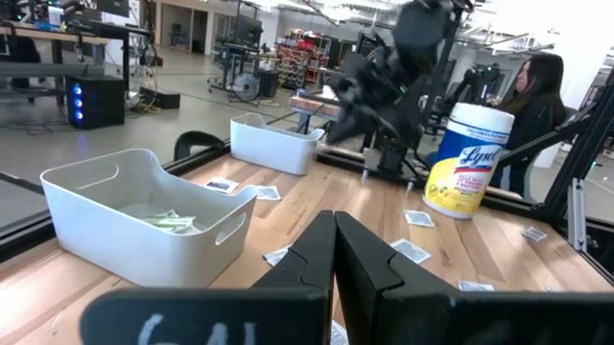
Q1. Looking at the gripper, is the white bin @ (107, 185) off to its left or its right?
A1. Should be left.

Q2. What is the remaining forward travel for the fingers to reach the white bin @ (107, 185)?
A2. That'd be 26.2 centimeters.

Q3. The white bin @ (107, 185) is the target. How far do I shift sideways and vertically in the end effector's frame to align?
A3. You'd move 26.3 centimeters to the left and 8.7 centimeters down.

